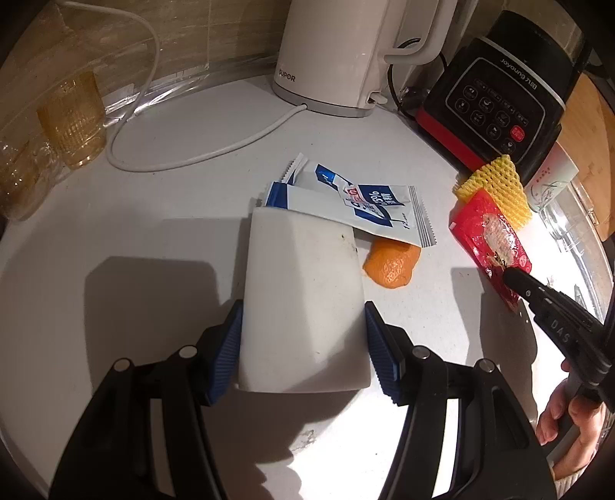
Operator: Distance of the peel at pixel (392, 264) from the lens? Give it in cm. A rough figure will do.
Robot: 15
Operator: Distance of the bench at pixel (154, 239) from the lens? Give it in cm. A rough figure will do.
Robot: 13
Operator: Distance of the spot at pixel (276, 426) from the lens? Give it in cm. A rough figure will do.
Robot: 10
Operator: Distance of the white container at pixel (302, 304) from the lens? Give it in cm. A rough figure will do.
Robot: 11
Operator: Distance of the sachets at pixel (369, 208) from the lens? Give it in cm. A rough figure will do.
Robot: 15
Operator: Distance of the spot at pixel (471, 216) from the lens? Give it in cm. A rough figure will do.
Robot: 19
